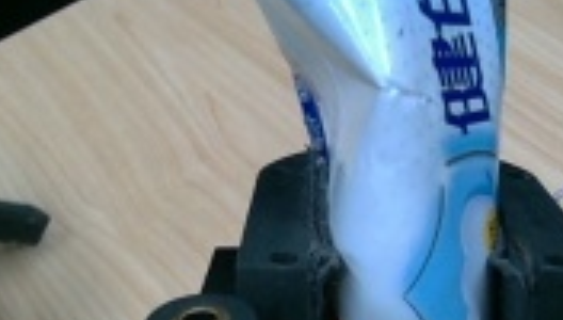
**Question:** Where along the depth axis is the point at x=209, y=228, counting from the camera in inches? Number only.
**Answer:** 14.7

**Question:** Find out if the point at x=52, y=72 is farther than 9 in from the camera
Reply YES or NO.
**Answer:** YES

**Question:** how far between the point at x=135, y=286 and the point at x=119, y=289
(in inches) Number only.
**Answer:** 0.3

